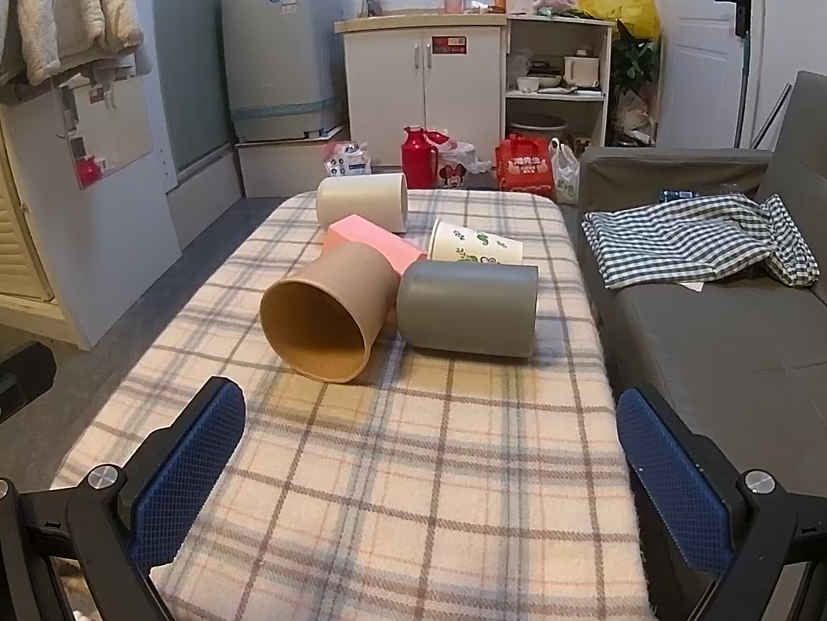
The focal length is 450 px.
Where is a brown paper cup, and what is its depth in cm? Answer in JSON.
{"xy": [322, 318], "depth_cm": 37.6}
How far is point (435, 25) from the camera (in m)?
1.757
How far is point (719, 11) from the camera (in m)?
1.250
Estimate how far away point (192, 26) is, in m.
1.557
